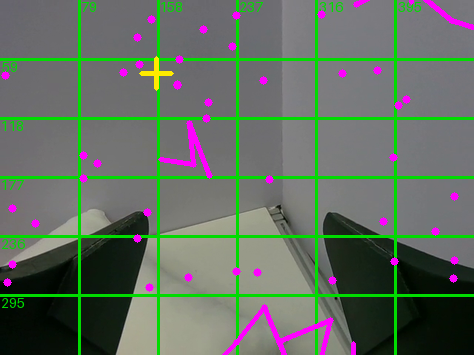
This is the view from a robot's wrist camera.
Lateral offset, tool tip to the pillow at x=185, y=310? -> 8.1 centimetres left
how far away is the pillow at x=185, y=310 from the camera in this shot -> 48.5 centimetres
